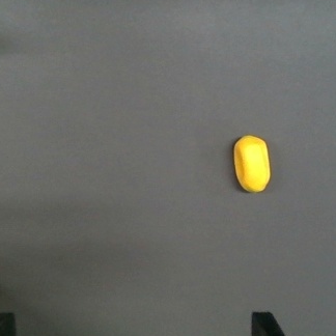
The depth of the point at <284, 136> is 59.2 centimeters.
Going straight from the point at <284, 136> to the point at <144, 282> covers 31.3 centimeters.
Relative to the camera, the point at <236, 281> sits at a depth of 63.9 centimeters.
